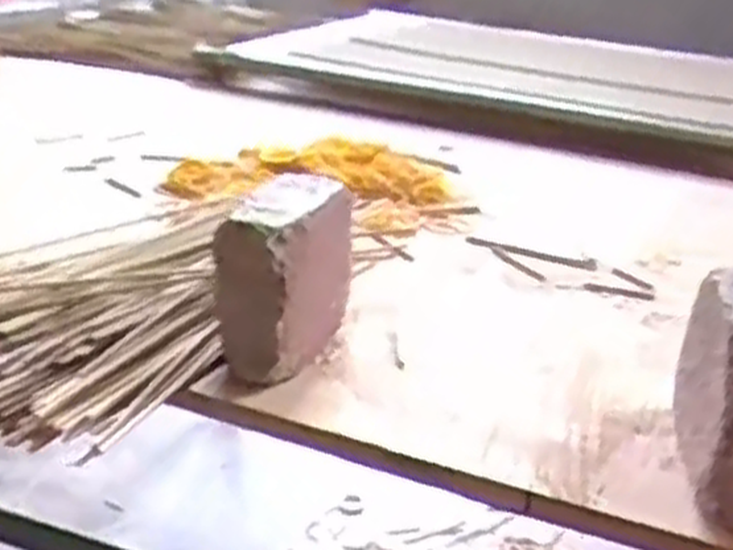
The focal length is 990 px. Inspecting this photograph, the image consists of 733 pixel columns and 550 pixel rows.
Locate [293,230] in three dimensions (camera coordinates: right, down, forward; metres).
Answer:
(-0.039, -0.024, 0.535)

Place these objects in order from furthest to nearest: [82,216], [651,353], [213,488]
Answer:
[213,488] > [82,216] > [651,353]

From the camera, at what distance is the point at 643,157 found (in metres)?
1.22

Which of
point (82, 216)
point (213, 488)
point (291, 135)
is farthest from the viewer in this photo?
point (213, 488)

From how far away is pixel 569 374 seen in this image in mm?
610

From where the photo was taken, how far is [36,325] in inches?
22.34

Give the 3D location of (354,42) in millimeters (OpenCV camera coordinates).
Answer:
(-16, -314, 1342)

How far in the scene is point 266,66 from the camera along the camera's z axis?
4.269ft

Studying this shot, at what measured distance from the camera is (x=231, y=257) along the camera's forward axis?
54.1cm

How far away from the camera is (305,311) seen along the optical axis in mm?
577

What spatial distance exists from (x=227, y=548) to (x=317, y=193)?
1.27 metres

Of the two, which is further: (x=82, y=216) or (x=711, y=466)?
(x=82, y=216)

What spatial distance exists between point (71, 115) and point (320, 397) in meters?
0.65

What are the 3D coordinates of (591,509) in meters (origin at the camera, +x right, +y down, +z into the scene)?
(0.110, 0.115, 0.483)

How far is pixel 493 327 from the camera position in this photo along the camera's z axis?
665 mm

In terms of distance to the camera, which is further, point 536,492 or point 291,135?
point 291,135

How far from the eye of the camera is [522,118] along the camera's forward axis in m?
1.21

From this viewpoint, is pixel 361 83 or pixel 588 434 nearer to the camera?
pixel 588 434

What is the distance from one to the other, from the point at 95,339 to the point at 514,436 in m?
0.24

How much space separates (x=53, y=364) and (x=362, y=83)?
81.5 centimetres

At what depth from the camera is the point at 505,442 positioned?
537 mm

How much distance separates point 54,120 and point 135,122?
0.08m

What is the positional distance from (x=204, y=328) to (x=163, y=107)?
604mm
